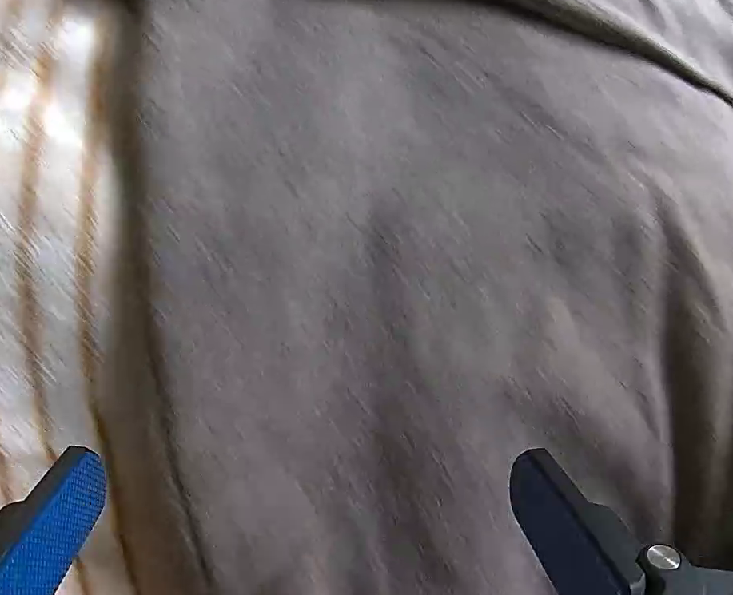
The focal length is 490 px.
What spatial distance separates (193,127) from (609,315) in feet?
0.567

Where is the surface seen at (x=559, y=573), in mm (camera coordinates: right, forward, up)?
(39, 78, -52)

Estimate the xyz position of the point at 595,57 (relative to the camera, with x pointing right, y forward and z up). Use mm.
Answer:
(124, 216, 124)

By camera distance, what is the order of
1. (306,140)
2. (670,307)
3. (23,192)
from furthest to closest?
(670,307) > (306,140) > (23,192)

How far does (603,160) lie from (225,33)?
0.171 metres

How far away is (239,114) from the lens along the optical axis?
0.149 m

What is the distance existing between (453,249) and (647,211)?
0.116 meters

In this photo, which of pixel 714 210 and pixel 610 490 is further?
pixel 714 210

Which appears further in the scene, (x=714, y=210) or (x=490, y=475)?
(x=714, y=210)

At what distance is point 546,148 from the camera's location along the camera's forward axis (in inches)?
7.55

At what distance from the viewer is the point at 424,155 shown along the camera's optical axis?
16.7 cm

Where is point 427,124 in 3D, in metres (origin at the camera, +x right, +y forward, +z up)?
(0.023, 0.170, 0.062)

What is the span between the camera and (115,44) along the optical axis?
5.51 inches

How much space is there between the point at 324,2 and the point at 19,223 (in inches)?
5.39

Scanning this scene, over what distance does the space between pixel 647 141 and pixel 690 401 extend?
0.130 meters

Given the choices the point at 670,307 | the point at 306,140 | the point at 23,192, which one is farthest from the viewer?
the point at 670,307

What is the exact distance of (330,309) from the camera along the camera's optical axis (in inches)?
6.17

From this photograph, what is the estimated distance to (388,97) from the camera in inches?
6.54

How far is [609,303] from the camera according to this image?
0.187 meters

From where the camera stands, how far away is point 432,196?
16.6 centimetres

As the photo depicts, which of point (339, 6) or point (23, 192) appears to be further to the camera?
point (339, 6)

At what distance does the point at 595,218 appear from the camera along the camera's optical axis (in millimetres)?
194

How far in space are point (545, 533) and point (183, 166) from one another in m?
0.139
